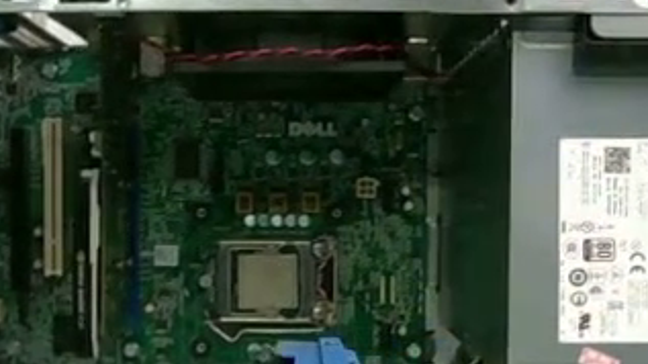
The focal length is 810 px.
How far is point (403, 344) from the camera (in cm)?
44.8
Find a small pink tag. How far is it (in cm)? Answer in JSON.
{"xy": [597, 360], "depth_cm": 30.7}
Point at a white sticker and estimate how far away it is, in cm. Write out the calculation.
Position in the image: (616, 180)
Edge pixels: (615, 140), (615, 342)
Size in pixels = 342 - 140 = 202 px
Physical size ~ 7.7 cm
Depth = focal length * physical size / size in pixels = 810 * 7.7 / 202 = 30.9 cm
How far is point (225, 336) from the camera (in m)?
0.446
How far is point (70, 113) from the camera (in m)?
0.445
